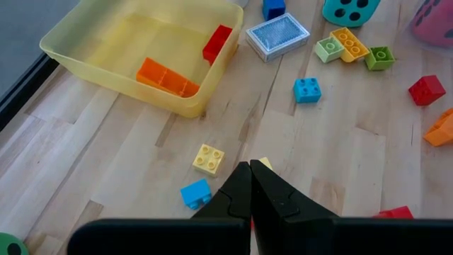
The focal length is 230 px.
<question>Which side of the red block seen at 427,91 is the small yellow block seen at 209,156 not on, left or right?</question>
<answer>Right.</answer>
<question>With x increasing toward the image's left edge, which of the blue block seen at 195,193 or the orange block seen at 439,134 has the larger x?</question>
<answer>The blue block.</answer>
<question>Suppose the red block seen at 427,91 was accidentally set down in the small yellow block seen at 209,156's spot. To return it, should it go left or right in this view?</question>
<answer>Right.</answer>
